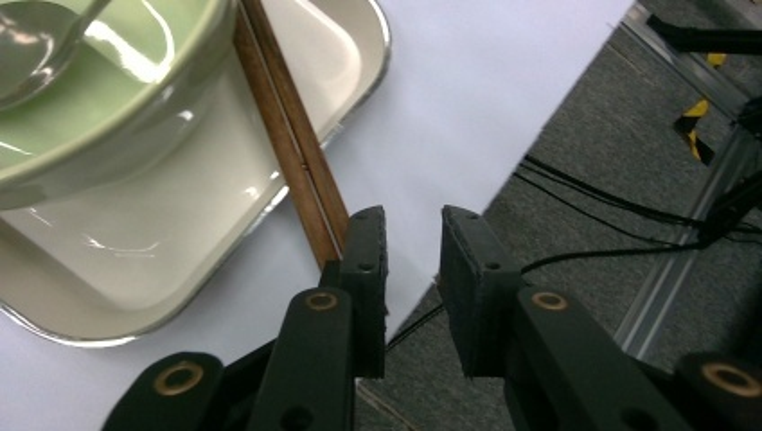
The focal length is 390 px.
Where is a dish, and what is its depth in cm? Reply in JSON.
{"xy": [112, 252], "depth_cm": 12.6}
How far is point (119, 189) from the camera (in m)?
0.130
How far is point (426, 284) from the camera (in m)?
0.146
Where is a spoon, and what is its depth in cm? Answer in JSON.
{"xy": [44, 29], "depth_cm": 11.2}
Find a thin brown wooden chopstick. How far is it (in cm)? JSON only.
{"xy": [310, 182], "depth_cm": 11.3}
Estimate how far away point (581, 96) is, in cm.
92.0
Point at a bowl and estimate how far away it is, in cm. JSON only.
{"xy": [115, 114], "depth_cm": 7.2}
